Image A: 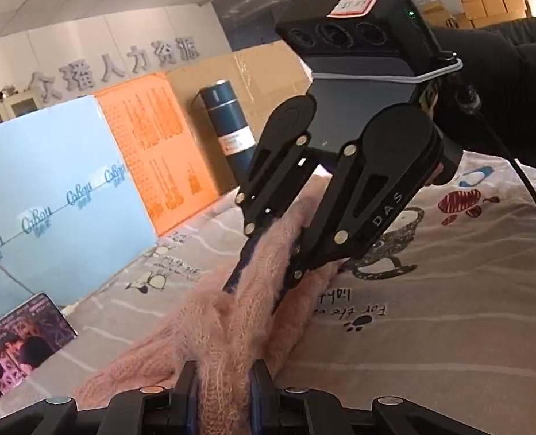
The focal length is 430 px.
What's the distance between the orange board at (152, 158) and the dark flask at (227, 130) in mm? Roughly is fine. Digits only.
154

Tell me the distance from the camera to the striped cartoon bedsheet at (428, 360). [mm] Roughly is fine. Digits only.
216

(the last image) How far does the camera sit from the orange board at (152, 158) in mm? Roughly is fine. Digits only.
746

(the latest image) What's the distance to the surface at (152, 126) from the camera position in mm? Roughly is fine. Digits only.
751

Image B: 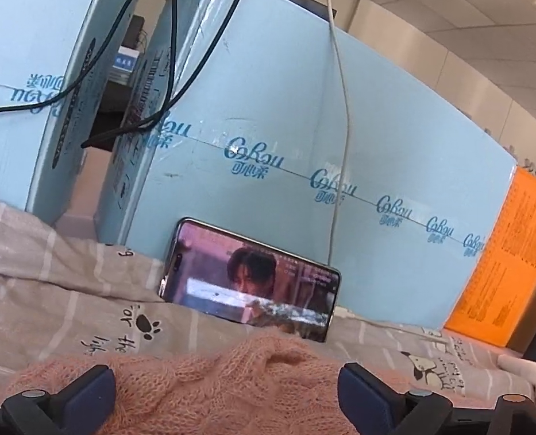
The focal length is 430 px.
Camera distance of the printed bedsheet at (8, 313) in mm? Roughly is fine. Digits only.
207

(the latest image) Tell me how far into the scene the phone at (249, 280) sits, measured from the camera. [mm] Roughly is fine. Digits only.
349

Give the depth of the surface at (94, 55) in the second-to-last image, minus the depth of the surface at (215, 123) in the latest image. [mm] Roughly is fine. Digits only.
4136

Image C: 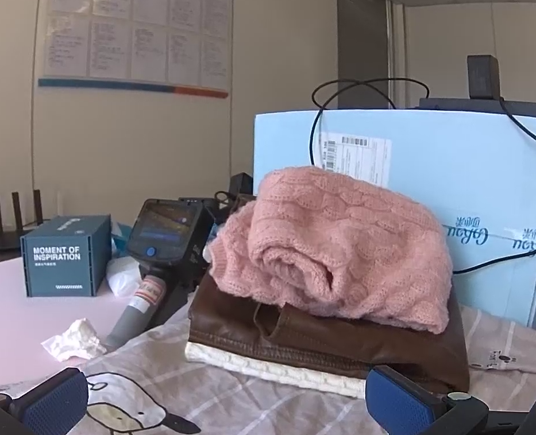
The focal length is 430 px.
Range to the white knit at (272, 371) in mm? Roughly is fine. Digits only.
347

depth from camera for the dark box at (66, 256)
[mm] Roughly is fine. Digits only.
558

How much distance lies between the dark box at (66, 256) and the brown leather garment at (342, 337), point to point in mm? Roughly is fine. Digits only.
420

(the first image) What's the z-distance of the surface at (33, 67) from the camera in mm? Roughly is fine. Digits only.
3836

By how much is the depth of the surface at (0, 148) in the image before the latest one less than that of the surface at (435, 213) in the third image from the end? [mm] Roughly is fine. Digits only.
121

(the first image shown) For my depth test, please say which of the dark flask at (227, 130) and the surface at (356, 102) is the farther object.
dark flask at (227, 130)

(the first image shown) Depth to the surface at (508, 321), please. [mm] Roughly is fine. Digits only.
217

